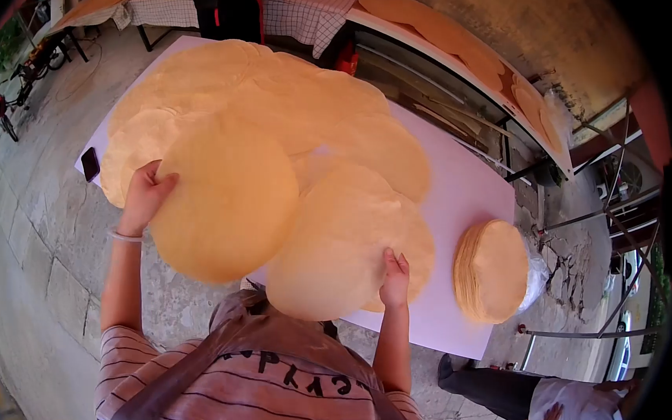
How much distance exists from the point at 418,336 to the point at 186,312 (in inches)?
48.18

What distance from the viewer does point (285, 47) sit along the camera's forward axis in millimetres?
1563

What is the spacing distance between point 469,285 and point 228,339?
0.710m

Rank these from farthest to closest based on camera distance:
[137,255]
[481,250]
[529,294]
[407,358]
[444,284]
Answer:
[529,294] > [444,284] > [481,250] > [407,358] > [137,255]

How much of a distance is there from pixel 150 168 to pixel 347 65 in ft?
4.941

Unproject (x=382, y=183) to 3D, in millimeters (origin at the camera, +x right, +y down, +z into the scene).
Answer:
(99, -56, 509)

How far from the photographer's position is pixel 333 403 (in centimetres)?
19.3

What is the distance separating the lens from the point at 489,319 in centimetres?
64.9

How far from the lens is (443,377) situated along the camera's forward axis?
4.335ft

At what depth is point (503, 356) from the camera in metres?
1.563

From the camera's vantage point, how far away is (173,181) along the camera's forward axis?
0.311 meters

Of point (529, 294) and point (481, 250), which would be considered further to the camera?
point (529, 294)

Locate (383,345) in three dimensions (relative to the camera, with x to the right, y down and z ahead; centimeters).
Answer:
(9.9, 25.9, 40.9)

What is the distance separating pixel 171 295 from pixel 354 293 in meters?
1.251

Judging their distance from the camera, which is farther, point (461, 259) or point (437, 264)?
point (437, 264)

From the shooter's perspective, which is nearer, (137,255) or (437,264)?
(137,255)

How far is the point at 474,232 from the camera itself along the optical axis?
0.738m

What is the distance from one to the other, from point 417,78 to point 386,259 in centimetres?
210.0

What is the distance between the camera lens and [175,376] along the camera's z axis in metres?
0.153

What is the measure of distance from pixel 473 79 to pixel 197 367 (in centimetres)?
161.6

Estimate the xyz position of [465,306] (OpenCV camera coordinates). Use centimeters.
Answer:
(44.1, 31.4, 68.2)

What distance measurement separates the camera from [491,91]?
43.91 inches

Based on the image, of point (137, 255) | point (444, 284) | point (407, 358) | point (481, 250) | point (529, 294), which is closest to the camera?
point (137, 255)
